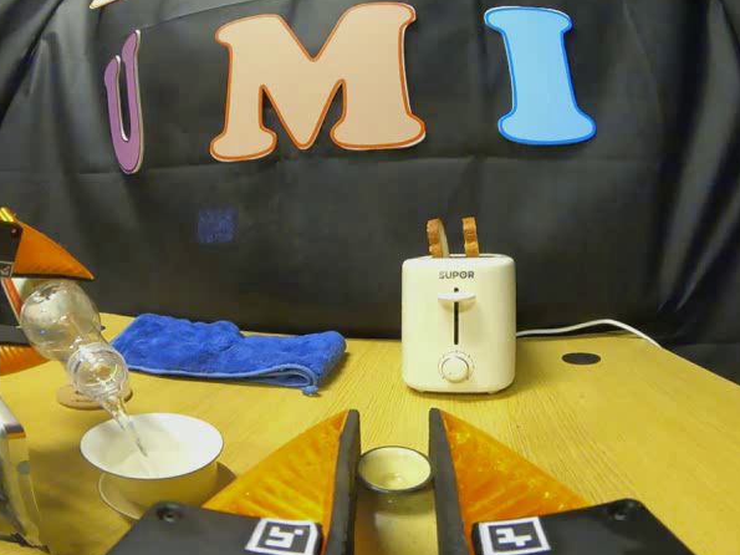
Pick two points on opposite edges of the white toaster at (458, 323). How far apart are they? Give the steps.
True size ≈ 12.5 cm
Edge pixels: (402, 323), (515, 323)
Size in the image = 515 - 402 = 113 px
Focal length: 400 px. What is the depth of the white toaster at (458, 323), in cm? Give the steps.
Distance = focal length · true size / size in the image = 400 · 12.5 / 113 = 44.2 cm
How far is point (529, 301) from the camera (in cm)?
63.9
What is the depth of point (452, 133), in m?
0.632
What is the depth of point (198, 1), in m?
0.650
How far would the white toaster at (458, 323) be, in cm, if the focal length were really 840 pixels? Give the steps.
Distance = focal length · true size / size in the image = 840 · 12.5 / 113 = 92.9 cm
